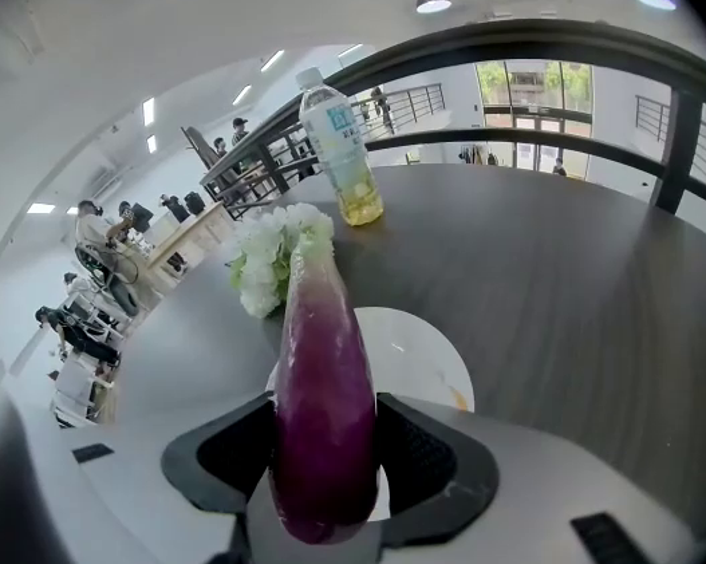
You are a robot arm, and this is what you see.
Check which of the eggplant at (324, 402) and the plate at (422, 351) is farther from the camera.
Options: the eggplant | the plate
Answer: the plate
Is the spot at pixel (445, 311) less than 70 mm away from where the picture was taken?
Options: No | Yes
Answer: No
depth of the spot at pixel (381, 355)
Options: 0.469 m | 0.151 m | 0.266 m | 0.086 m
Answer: 0.151 m
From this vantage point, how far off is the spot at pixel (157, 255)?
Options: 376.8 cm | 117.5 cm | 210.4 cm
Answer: 117.5 cm
